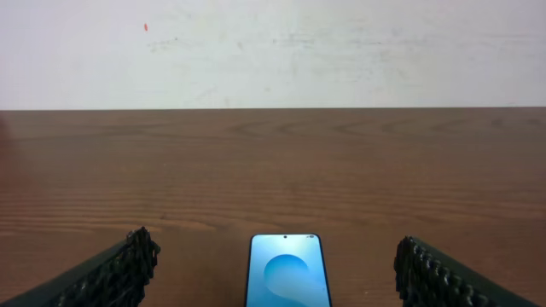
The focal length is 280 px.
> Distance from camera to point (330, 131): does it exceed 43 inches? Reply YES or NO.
NO.
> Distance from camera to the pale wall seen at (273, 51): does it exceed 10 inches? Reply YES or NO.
YES.
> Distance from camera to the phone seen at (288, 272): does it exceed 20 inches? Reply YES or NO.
NO.
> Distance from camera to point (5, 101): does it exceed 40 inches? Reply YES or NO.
NO.
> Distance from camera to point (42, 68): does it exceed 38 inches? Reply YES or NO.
NO.
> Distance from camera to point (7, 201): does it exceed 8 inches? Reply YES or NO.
YES.
